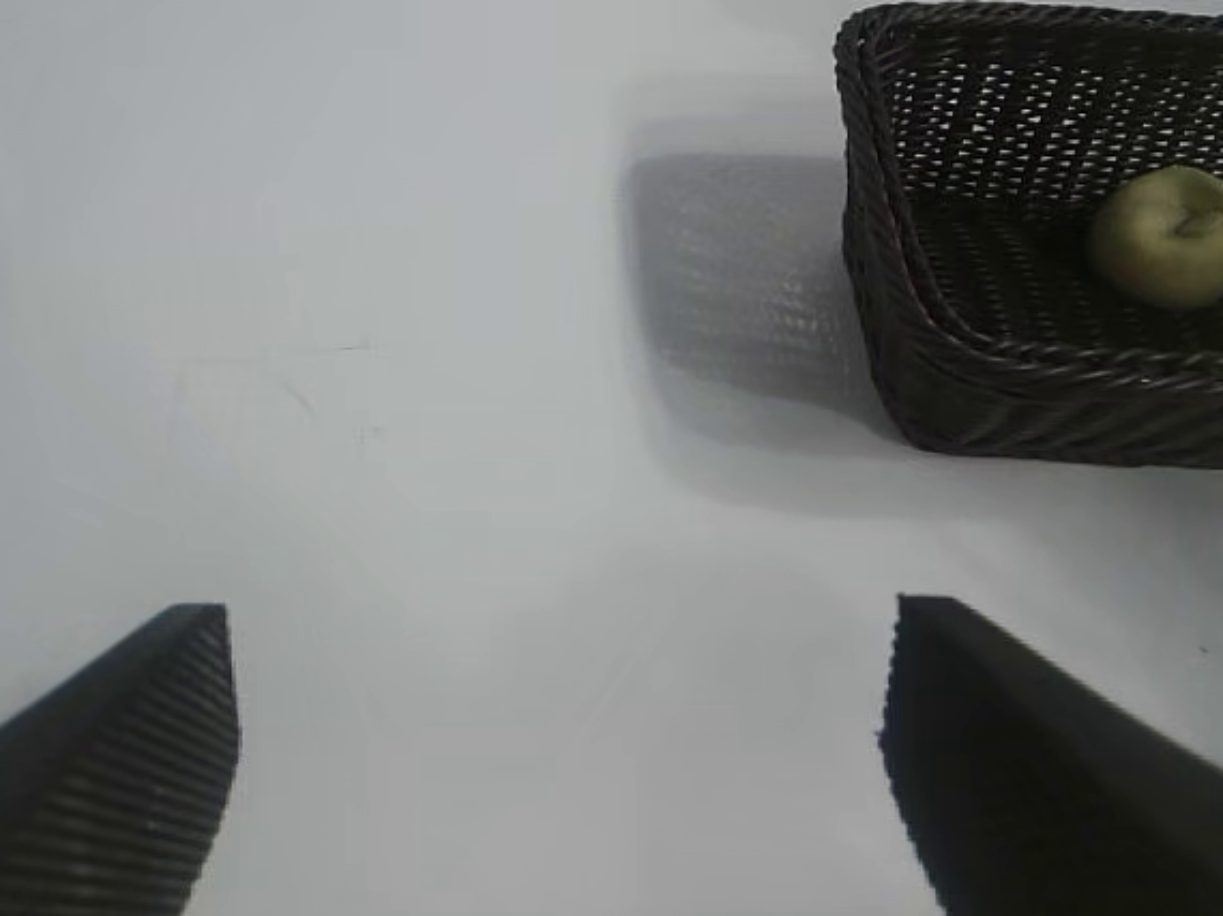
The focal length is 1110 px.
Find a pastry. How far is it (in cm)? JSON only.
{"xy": [1170, 237], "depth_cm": 46.7}
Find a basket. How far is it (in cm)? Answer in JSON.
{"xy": [902, 252], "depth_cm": 38.0}
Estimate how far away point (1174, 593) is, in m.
0.386
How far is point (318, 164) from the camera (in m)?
0.494
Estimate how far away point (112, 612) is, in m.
0.356
